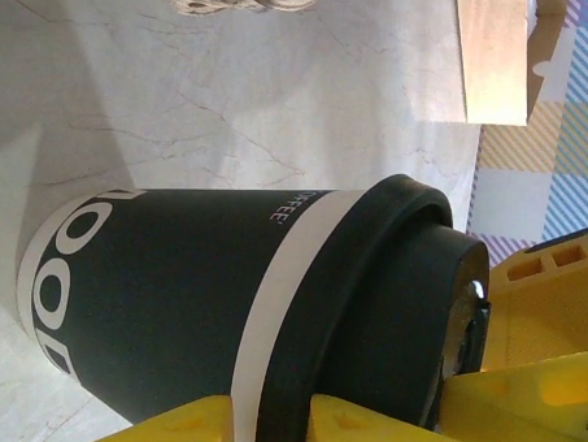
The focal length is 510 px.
Operator: Is point (265,308) out past 70 mm from the camera? Return a boolean.
Robot: true
Operator: Tell me how far into the scene point (107,386) sits, measured from the camera. (in millimeters) Leave out the unit.
Robot: 126
Operator: how much deeper in the frame is point (565,269) than point (474,390)
(in millimeters) Leave out the unit.
Robot: 34
Operator: how far is point (474,390) from point (42,349) in real life
(in millimeters) Leave out the unit.
Robot: 128
Operator: Give me the range from the camera to point (42,349). (in millimeters) Leave out the unit.
Robot: 157
Operator: From the camera, how far is point (114,31), in millimeters? Leave out the unit.
Robot: 169
